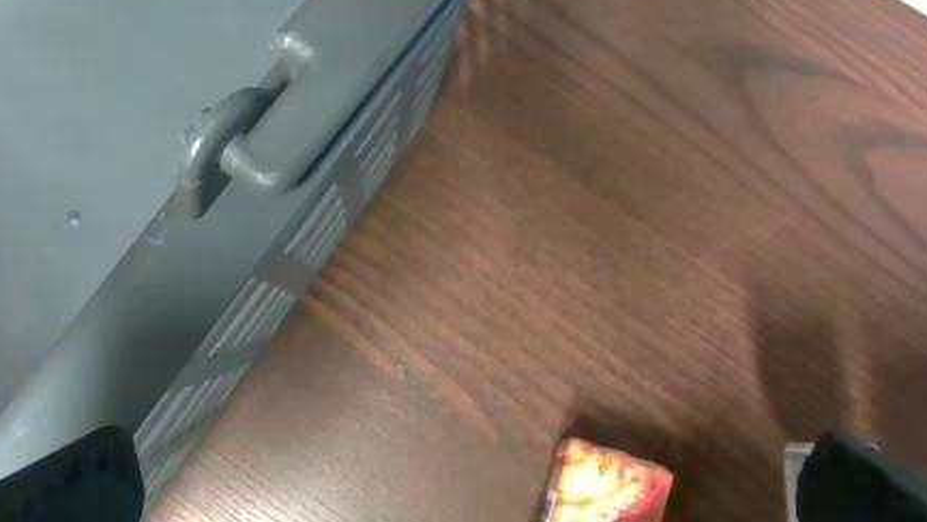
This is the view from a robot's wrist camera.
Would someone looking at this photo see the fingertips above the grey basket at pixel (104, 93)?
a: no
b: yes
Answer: a
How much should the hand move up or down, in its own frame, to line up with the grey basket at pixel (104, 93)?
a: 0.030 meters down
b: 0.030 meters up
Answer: a
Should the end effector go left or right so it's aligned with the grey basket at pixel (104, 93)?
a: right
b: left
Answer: b
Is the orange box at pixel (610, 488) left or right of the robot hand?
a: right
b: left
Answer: a
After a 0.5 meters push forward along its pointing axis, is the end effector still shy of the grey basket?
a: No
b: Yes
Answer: a
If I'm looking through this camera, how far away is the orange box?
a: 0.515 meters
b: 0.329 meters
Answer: b
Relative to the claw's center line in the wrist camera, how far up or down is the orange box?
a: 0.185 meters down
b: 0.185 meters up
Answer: a
